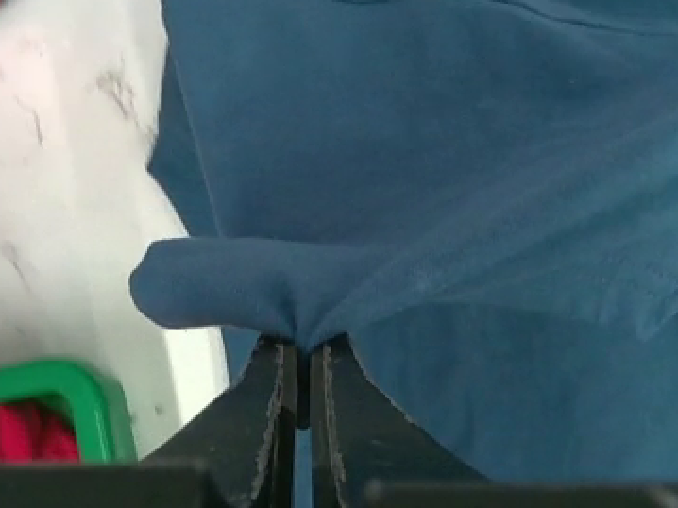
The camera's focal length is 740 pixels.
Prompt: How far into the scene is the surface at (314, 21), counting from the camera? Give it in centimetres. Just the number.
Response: 28.3

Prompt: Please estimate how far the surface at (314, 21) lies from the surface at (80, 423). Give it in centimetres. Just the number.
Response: 17.0

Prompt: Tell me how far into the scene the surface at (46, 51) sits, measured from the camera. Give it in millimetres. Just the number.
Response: 317

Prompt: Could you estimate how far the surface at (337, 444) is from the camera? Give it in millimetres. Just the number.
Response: 86

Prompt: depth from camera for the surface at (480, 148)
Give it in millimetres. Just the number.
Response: 267

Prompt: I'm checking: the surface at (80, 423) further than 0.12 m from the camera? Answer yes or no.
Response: Yes.

